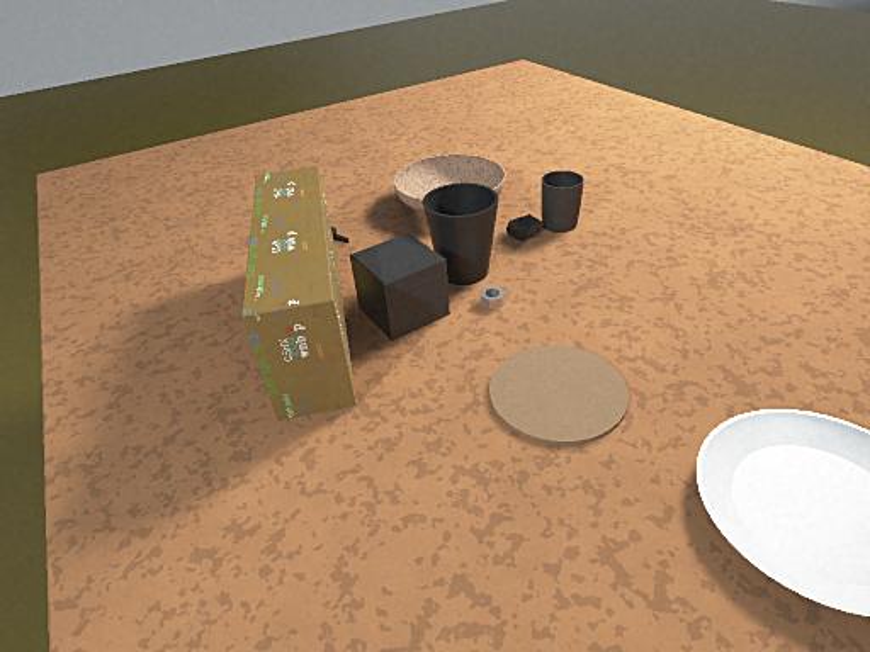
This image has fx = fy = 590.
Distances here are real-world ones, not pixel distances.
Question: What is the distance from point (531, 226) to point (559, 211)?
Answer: 32 mm

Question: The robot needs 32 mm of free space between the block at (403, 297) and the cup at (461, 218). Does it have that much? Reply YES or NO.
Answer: NO

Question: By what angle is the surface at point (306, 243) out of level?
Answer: 0 deg

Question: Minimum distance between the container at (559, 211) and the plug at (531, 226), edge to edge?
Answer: 8 mm

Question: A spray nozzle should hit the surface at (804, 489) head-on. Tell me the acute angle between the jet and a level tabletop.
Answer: 90 deg

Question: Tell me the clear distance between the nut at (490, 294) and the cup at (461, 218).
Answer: 22 mm

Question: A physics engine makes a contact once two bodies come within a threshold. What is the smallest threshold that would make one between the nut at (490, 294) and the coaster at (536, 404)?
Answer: 63 mm

